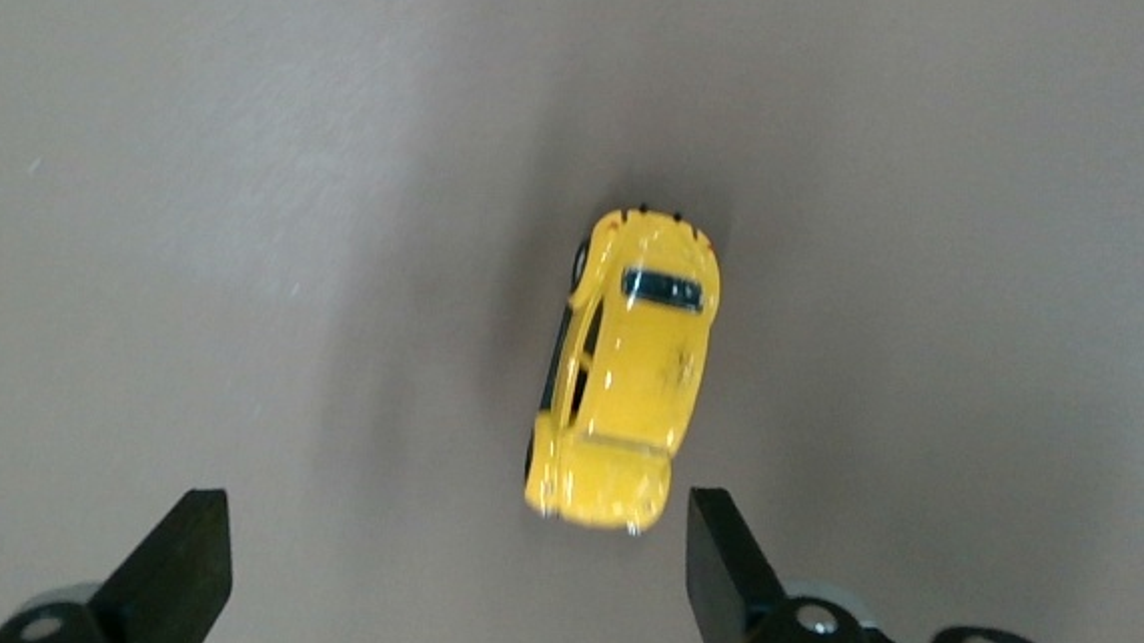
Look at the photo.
Input: What gripper opening do I need for the yellow beetle car? Give it in cm.
Output: ~4.5cm
Input: how long the yellow beetle car is? Give it in cm.
Output: ~10.0cm
